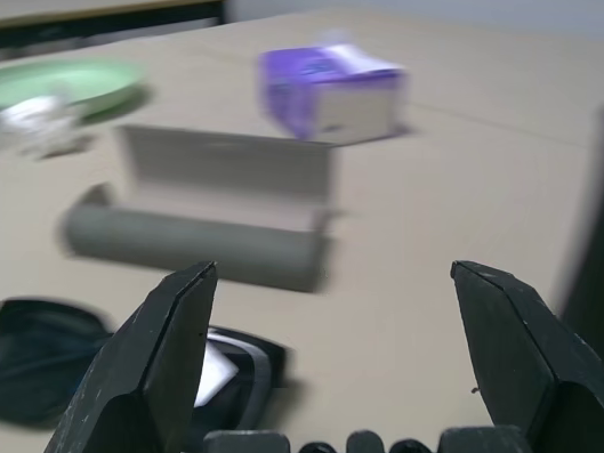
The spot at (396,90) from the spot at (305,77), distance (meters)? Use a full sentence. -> The Euclidean distance from the spot at (396,90) to the spot at (305,77) measures 0.087 m.
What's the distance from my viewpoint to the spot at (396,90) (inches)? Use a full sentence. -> The spot at (396,90) is at a depth of 16.3 in.
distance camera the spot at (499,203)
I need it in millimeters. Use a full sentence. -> Relative to the camera, the spot at (499,203) sits at a depth of 337 mm.
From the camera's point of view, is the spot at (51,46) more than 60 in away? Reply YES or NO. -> NO
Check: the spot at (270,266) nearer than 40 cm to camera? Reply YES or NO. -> YES
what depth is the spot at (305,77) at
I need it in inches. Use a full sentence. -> The spot at (305,77) has a depth from the camera of 15.4 in.
